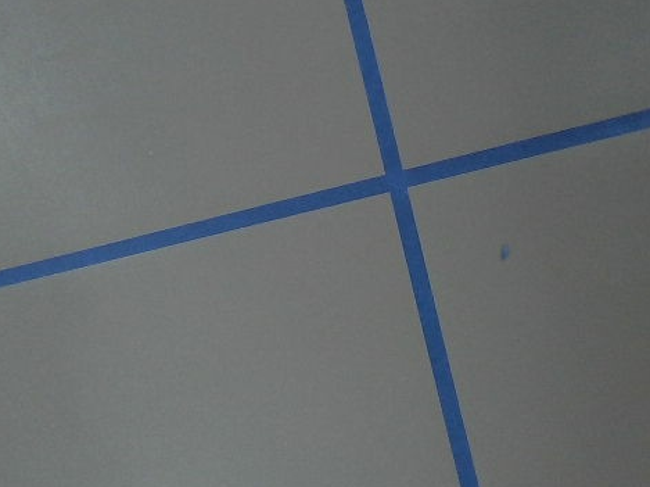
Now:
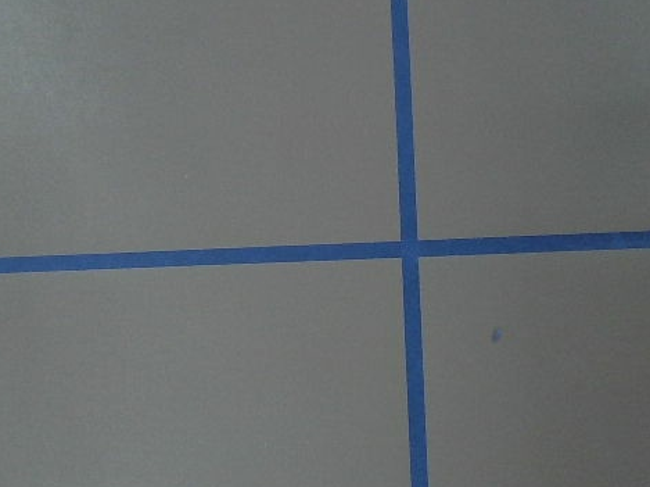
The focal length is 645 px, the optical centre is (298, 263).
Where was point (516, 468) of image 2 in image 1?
[550, 386]
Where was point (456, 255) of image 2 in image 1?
[447, 178]
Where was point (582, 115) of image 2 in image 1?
[552, 2]
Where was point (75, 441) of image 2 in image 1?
[94, 446]
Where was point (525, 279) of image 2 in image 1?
[524, 188]
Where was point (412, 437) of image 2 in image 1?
[436, 375]
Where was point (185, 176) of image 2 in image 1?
[150, 153]
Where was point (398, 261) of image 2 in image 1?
[387, 196]
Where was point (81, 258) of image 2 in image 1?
[62, 259]
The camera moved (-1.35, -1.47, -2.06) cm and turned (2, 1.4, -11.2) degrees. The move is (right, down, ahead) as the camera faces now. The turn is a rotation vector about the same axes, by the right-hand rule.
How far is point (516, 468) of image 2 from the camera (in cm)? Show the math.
In image 1: (550, 386)
Lens distortion: small
Without the rotation = (550, 386) rotated by (-2, -1.4, 11.2) degrees = (503, 453)
Disparity in y = 453 - 468 = -15 px
Pixels from centre = 453 - 263 = 190 px
Depth = (focal length · move down - pixels from centre · move ahead) / disparity = (645 · (-1.47) - 190 · (-2.06)) / (-15) = (-948.15 - (-391.4)) / (-15) = -556.75 / (-15) = 37.1 cm
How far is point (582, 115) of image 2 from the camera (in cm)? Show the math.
In image 1: (552, 2)
Lens distortion: small
Without the rotation = (552, 2) rotated by (-2, -1.4, 11.2) degrees = (574, 81)
Disparity in y = 81 - 115 = -34 px
Pixels from centre = 81 - 263 = -182 px
Depth = (focal length · move down - pixels from centre · move ahead) / disparity = (645 · (-1.47) - (-182) · (-2.06)) / (-34) = (-948.15 - 374.92) / (-34) = -1323.07 / (-34) = 38.9 cm
